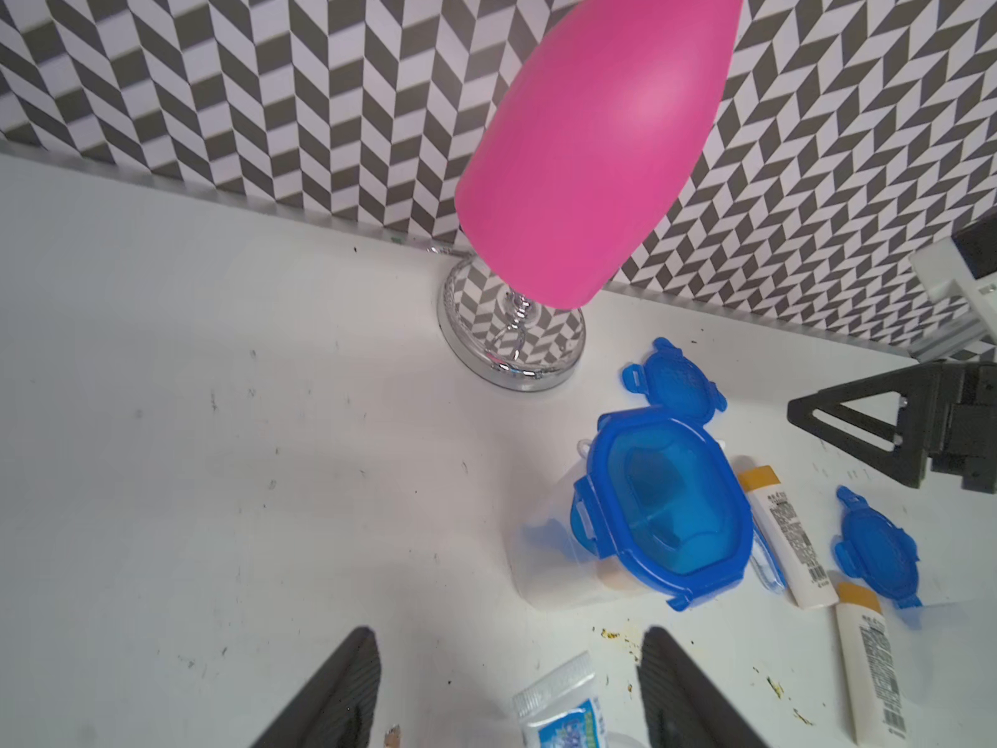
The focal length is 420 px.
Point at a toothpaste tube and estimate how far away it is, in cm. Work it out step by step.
Pixel: (558, 705)
Edges: (513, 713), (597, 699)
Apparent size = √((597 − 513)² + (713 − 699)²) = 85 px
Physical size ≈ 5.8 cm
Depth = focal length × physical size / apparent size = 420 × 5.8 / 85 = 28.7 cm
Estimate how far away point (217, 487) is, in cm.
26.7
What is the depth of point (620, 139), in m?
0.146
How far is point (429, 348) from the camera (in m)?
0.370
